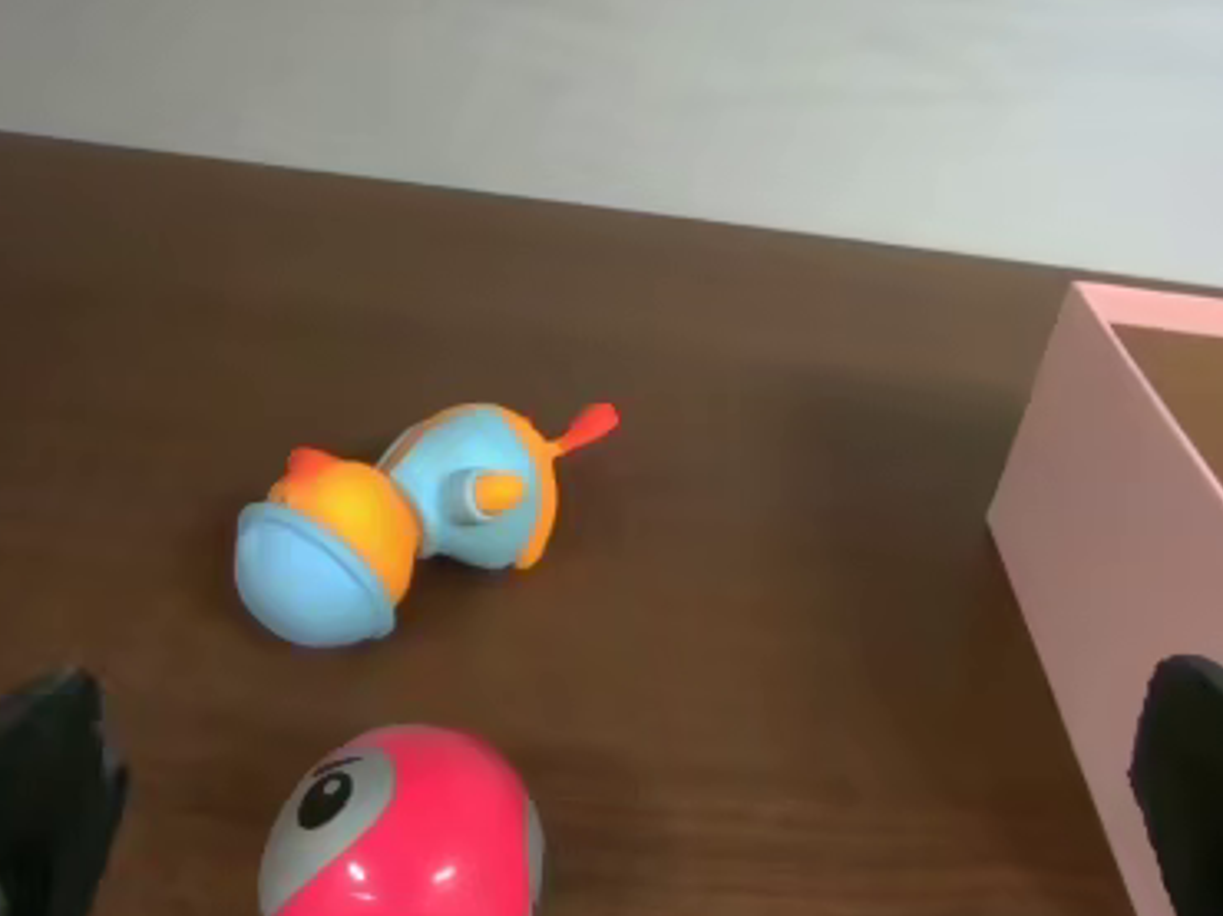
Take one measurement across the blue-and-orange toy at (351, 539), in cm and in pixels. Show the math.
Real size ≈ 9.9 cm
Opposite edges: (237, 569), (557, 486)
Size in pixels = sqrt((557 - 237)^2 + (569 - 486)^2) = 331 px
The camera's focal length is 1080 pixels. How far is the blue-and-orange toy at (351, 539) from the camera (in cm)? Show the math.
Depth = focal length * real size / size in pixels = 1080 * 9.9 / 331 = 32.3 cm
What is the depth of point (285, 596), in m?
0.30
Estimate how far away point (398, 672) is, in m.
0.32
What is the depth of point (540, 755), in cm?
29.7
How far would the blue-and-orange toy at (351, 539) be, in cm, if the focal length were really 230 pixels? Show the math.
Depth = focal length * real size / size in pixels = 230 * 9.9 / 331 = 6.9 cm
